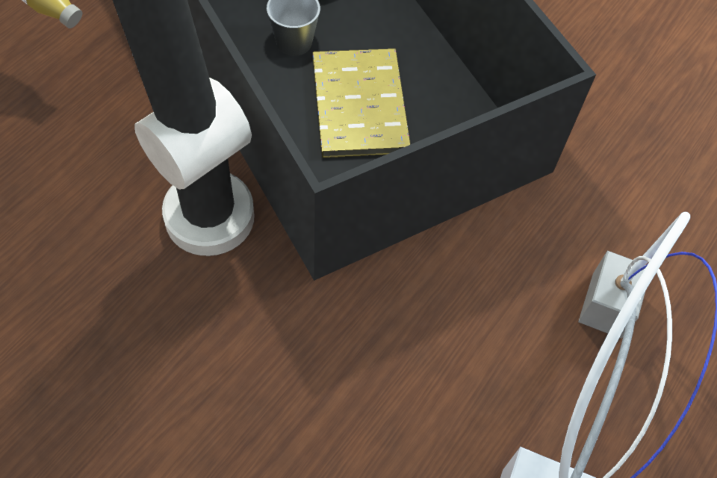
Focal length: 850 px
3D dist the book at x=359, y=103 to the cup at x=293, y=16 (m): 0.19
3D dist point x=441, y=219 to point x=355, y=139 (m): 0.18
3D dist point x=166, y=190 to point x=243, y=190 (m): 0.12
3D dist point x=272, y=33 to point x=612, y=322 (m): 0.69
